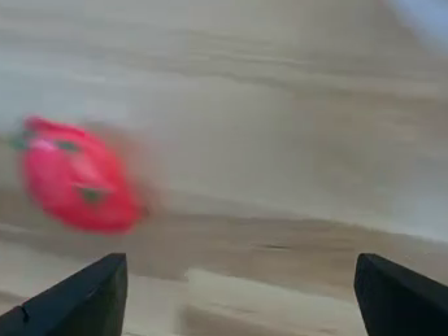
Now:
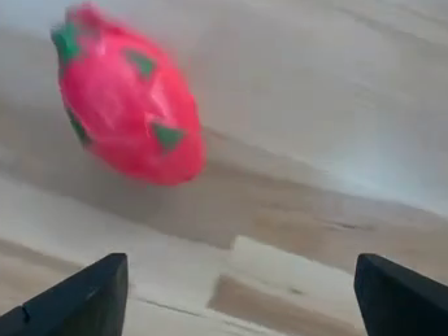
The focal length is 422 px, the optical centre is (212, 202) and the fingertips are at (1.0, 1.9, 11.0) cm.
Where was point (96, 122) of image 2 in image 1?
[44, 193]
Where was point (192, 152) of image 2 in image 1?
[122, 204]
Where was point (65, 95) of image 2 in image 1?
[24, 179]
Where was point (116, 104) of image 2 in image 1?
[55, 178]
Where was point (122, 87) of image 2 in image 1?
[58, 166]
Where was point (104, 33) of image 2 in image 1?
[44, 132]
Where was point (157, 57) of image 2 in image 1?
[88, 141]
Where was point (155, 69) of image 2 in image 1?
[82, 149]
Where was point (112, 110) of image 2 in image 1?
[53, 183]
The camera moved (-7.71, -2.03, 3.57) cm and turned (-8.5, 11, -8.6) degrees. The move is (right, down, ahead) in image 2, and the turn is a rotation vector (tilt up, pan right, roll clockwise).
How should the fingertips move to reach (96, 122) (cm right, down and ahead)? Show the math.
Match in image 1: (44, 193)
Lens distortion: small
Without the rotation = (44, 193) rotated by (8.5, -11, 8.6) degrees = (-55, 90)
Disparity in x = -55 − 96 = -151 px
Pixels from centre = -55 − 212 = -267 px
Depth = (focal length × move right − pixels from centre × move ahead) ÷ disparity = (422 × (-7.71) − (-267) × 3.57) ÷ (-151) = (-3253.62 − (-953.19)) ÷ (-151) = -2300.43 ÷ (-151) = 15.2 cm
Right of the camera = (x − centre x) × depth ÷ focal length = (96 − 212) × 15.2 ÷ 422 = -4.2 cm
Down from the camera = (y − centre y) × depth ÷ focal length = (122 − 202) × 15.2 ÷ 422 = -2.9 cm
From the fingertips = (right, down, depth) − fingertips = (-4.2, -2.9, 15.2) − (1.0, 1.9, 11.0) = (-5.2, -4.8, 4.2) cm
Between the fingers? no
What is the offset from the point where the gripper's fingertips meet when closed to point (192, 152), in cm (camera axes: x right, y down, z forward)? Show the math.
Match in image 1: (122, 204)
Lens distortion: small
Without the rotation = (122, 204) rotated by (8.5, -11, 8.6) degrees = (37, 118)
Disparity in x = 37 − 192 = -155 px
Pixels from centre = 37 − 212 = -175 px
Depth = (focal length × move right − pixels from centre × move ahead) ÷ disparity = (422 × (-7.71) − (-175) × 3.57) ÷ (-155) = (-3253.62 − (-624.75)) ÷ (-155) = -2628.87 ÷ (-155) = 17.0 cm
Right of the camera = (x − centre x) × depth ÷ focal length = (192 − 212) × 17.0 ÷ 422 = -0.8 cm
Down from the camera = (y − centre y) × depth ÷ focal length = (152 − 202) × 17.0 ÷ 422 = -2.0 cm
From the fingertips = (right, down, depth) − fingertips = (-0.8, -2.0, 17.0) − (1.0, 1.9, 11.0) = (-1.8, -3.9, 6.0) cm
Between the fingers? no
